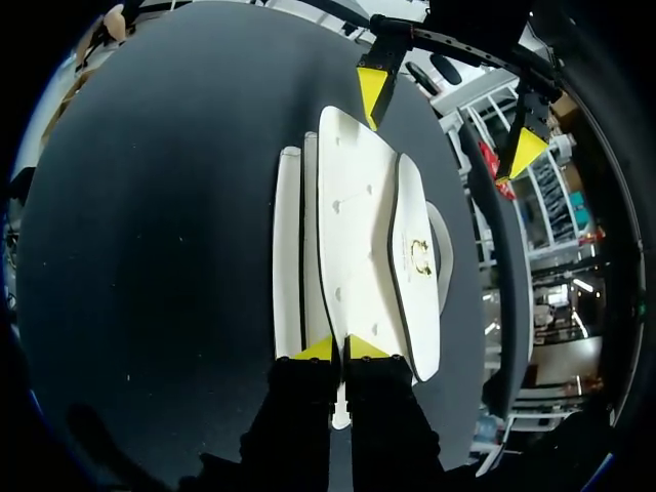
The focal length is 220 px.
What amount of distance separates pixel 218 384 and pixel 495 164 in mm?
1370

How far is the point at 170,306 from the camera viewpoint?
99 millimetres

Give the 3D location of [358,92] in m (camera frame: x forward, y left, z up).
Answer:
(0.265, -0.028, 0.248)

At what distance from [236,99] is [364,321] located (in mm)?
215

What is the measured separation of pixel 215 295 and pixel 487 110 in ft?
13.761

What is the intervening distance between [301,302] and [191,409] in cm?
11.2

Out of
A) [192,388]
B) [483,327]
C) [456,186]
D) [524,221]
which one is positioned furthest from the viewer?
[524,221]

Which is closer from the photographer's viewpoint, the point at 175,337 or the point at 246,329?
the point at 175,337

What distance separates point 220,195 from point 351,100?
22.9 centimetres

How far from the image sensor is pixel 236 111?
0.480 ft

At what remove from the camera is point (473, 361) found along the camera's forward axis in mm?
316

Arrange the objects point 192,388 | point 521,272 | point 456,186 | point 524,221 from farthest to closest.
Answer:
1. point 524,221
2. point 521,272
3. point 456,186
4. point 192,388

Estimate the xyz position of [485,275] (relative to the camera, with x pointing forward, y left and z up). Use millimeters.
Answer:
(1957, -1564, -226)

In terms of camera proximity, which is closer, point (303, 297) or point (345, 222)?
point (345, 222)

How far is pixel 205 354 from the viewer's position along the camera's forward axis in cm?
10.5

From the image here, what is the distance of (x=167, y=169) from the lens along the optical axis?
0.355ft

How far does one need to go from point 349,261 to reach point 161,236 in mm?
119

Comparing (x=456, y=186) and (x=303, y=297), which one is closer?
(x=303, y=297)

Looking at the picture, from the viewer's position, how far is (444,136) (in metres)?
0.454

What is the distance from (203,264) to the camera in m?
0.118

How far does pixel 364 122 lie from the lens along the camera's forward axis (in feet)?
0.821

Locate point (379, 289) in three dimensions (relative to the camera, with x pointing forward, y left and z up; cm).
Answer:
(12.6, -2.3, -2.1)

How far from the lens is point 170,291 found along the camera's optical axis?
10.1 cm
